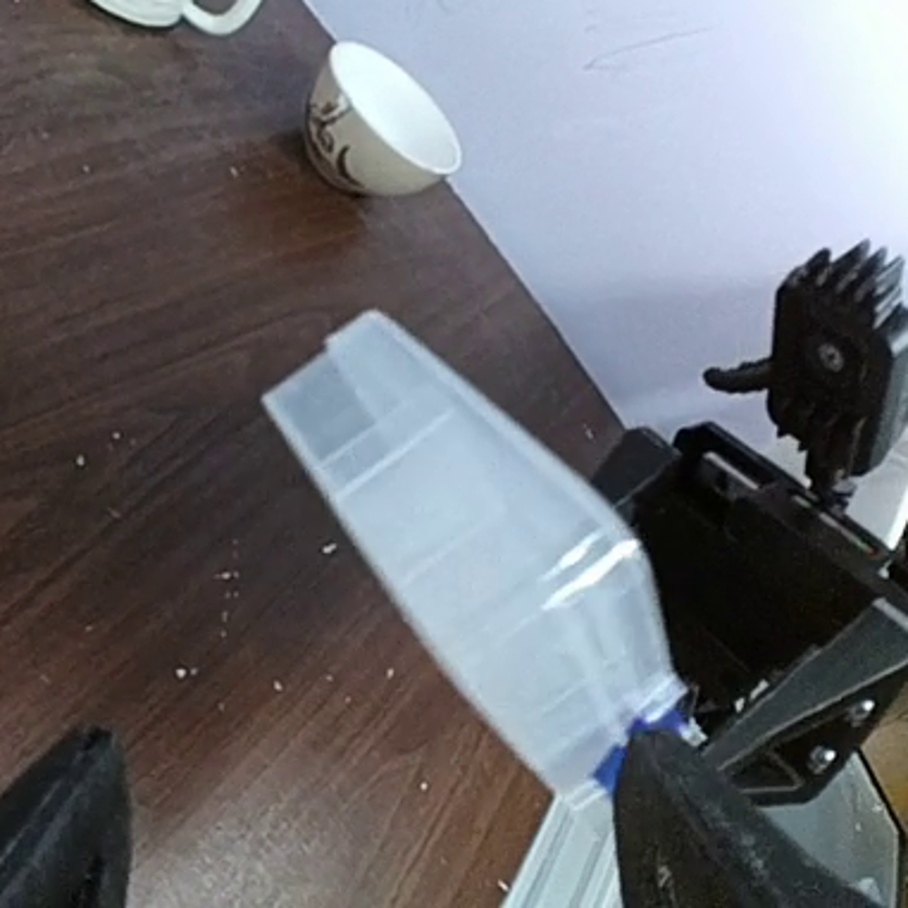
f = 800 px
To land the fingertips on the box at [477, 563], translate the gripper 1.1 centimetres right, 2.9 centimetres up and 0.8 centimetres forward.
